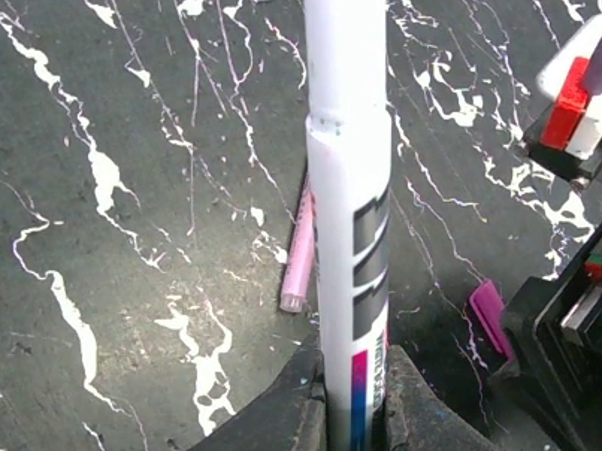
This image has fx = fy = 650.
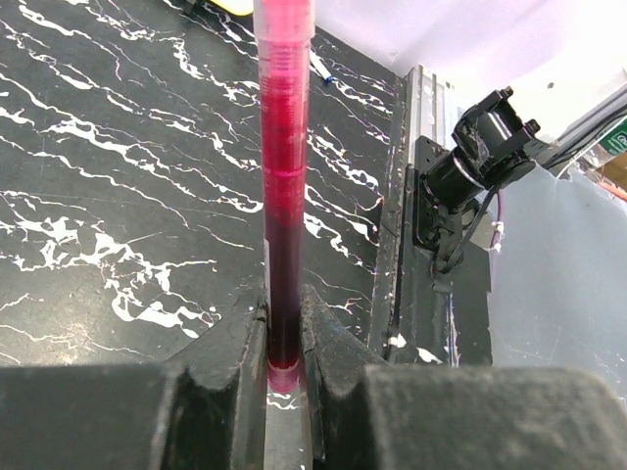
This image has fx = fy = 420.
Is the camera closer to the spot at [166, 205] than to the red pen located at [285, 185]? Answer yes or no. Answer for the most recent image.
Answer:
No
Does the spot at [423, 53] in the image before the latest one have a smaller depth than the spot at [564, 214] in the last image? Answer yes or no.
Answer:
Yes
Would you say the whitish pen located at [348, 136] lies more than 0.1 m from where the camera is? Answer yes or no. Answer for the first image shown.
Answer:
No
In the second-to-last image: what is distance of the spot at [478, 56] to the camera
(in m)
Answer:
0.370 m
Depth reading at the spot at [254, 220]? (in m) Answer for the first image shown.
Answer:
0.306 m
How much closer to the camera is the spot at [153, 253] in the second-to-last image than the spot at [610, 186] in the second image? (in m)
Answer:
0.596 m
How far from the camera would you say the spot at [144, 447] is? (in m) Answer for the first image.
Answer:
0.265 m
